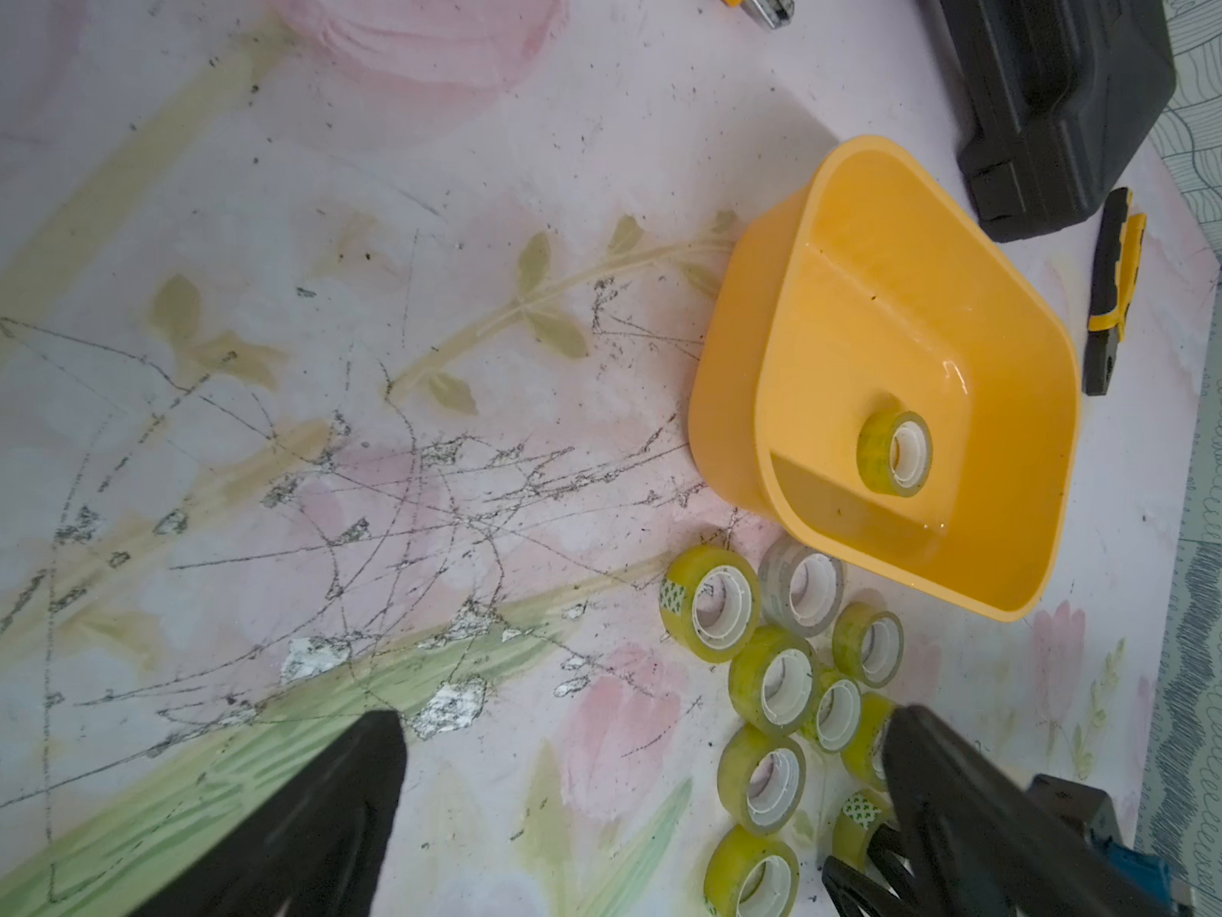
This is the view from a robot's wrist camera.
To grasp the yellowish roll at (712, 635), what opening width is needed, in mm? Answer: roughly 51 mm
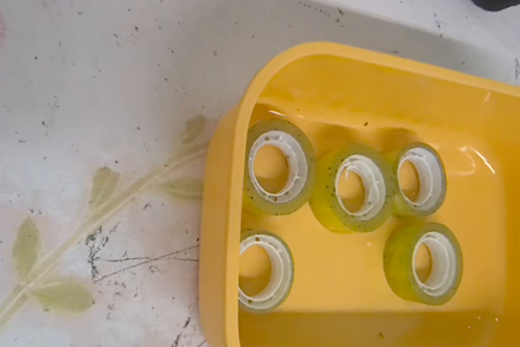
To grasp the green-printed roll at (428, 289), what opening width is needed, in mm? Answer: roughly 49 mm
